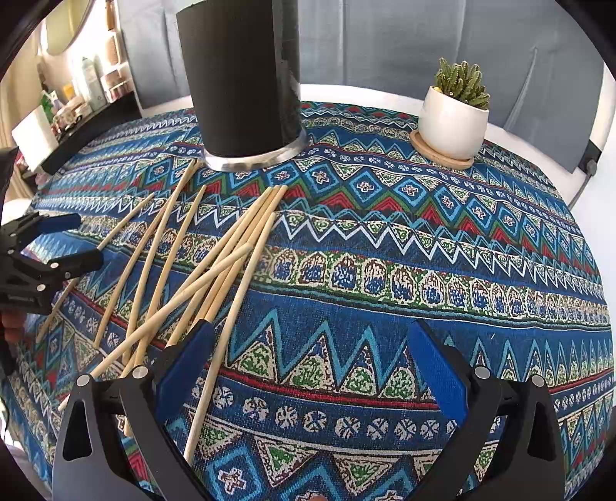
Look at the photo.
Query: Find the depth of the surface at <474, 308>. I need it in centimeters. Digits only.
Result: 11.9
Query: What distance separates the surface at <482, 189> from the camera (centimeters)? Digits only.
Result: 19.0
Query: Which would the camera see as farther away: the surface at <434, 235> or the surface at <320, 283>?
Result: surface at <434, 235>
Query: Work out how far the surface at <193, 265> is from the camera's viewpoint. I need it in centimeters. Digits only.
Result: 14.2
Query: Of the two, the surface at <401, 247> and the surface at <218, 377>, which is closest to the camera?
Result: surface at <218, 377>
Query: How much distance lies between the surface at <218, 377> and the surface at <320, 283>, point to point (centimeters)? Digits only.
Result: 7.6
